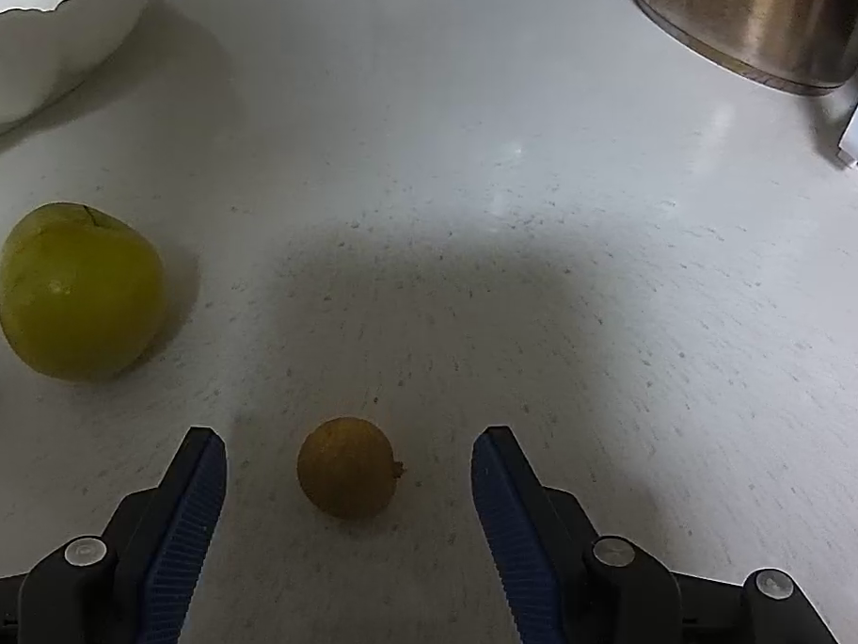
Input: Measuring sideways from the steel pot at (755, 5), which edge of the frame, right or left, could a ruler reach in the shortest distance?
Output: Right
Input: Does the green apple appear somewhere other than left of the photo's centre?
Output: No
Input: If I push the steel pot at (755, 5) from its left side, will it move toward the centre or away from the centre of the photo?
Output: Away from the centre
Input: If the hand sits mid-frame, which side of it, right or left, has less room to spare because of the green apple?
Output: Left
